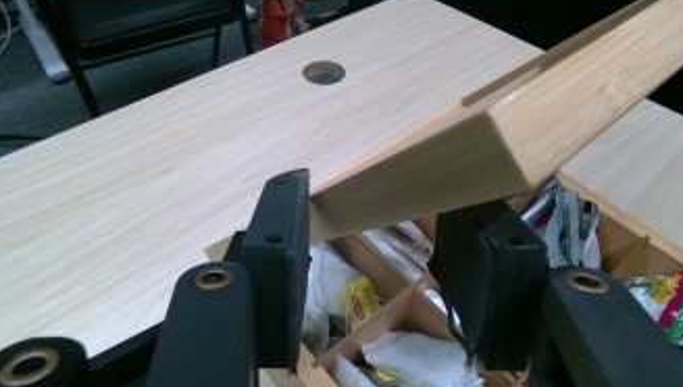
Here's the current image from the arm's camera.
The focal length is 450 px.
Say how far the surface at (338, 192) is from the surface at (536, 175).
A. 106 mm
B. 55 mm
B

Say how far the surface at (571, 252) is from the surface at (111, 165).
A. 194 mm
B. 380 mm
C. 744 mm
B

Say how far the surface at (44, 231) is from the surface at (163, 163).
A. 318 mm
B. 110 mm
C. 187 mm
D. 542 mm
B

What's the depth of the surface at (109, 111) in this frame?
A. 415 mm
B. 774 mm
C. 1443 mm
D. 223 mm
C

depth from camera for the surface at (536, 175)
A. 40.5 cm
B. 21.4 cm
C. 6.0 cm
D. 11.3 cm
C

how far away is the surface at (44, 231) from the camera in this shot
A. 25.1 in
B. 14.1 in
B

